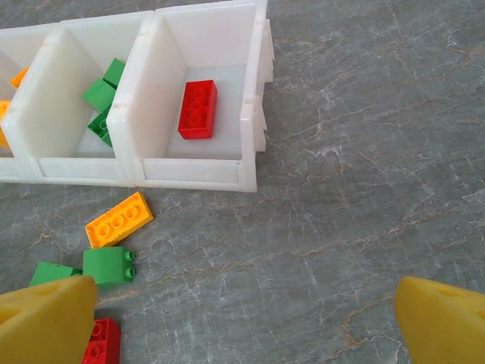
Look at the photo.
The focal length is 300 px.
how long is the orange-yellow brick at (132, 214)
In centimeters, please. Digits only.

6.7

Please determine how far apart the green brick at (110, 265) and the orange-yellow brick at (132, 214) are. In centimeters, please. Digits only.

5.3

